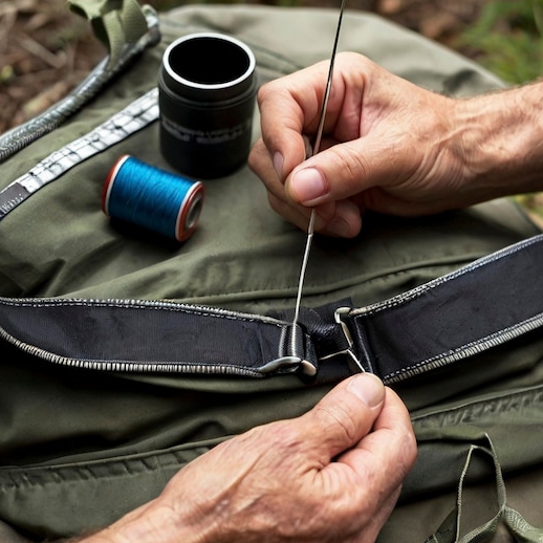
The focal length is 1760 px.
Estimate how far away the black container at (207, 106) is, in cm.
93.0
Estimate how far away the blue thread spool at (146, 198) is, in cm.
89.8
